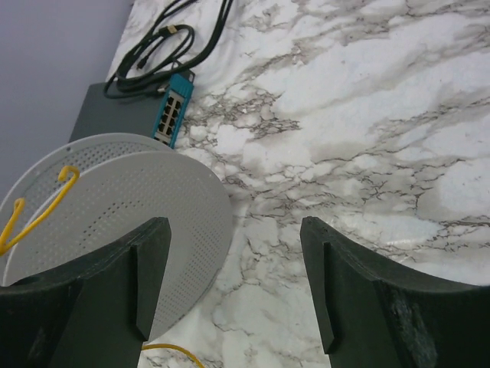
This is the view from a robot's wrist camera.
Prompt: For the marble at (338, 111) to end up at the white perforated spool at (130, 189), does it shift right or left?
Response: left

Prompt: Assuming the white perforated spool at (130, 189) stays put, should the marble at (338, 111) be carried down or up in the picture to reach it?
Response: down

